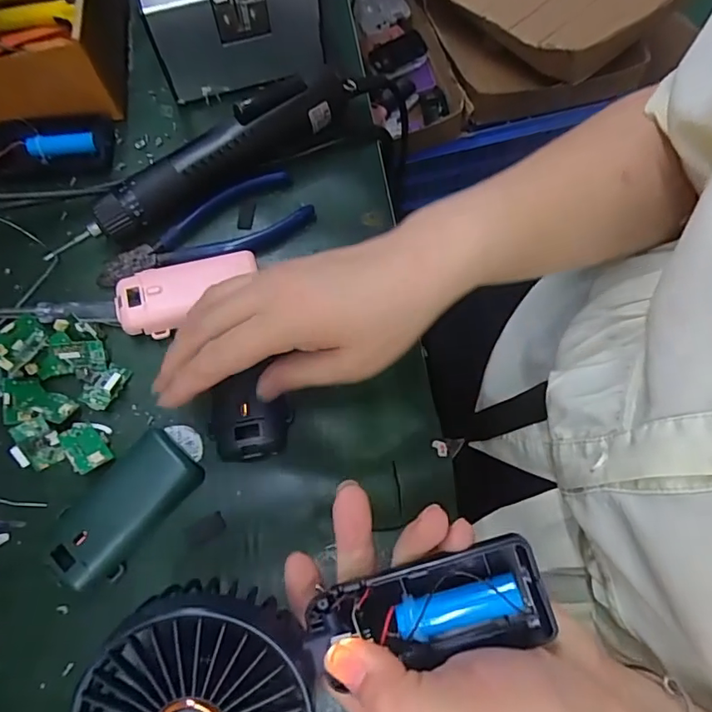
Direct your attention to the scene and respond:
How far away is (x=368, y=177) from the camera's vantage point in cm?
39.4

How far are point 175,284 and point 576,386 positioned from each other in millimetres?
259

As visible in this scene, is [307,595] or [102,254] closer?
[307,595]

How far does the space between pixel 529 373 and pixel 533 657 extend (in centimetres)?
22.1

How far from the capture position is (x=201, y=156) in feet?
1.145

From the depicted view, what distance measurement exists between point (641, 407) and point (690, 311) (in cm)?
5.1

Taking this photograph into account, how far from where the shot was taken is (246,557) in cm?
31.2

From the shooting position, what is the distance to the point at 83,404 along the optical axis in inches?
12.80

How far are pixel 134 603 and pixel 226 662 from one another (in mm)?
127

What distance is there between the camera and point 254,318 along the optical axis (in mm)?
258

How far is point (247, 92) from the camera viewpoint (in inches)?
16.45

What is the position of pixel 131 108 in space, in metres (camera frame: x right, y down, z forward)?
(-0.182, -0.200, 0.417)

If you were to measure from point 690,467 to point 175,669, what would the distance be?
0.215 meters

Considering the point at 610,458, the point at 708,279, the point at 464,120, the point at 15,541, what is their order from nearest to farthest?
the point at 708,279 → the point at 610,458 → the point at 15,541 → the point at 464,120

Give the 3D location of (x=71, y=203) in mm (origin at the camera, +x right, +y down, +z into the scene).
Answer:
(-207, -111, 374)

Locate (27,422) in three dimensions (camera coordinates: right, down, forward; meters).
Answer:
(-0.195, 0.039, 0.307)

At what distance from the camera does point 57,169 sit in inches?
15.22

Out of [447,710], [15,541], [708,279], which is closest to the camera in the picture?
[447,710]

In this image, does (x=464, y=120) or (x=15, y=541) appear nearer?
(x=15, y=541)

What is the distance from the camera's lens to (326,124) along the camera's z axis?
0.380 metres

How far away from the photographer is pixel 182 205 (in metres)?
0.359

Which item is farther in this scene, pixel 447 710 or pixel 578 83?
pixel 578 83

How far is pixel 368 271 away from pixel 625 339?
171mm
